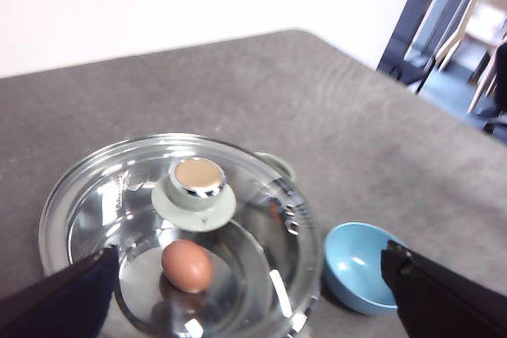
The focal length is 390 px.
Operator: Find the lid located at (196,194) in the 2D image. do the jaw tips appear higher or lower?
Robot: Lower.
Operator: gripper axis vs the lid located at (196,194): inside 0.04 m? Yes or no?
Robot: No.
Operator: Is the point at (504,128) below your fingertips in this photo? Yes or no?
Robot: No.
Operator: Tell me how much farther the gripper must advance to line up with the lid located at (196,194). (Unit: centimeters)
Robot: Approximately 17.6 cm.
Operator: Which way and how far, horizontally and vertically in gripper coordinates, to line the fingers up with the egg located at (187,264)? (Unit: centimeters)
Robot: Left 6.4 cm / down 14.5 cm.
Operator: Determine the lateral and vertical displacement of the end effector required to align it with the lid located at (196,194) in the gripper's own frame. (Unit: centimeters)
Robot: Left 4.4 cm / down 5.2 cm.
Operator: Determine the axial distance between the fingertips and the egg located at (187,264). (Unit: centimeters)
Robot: Approximately 21.8 cm.
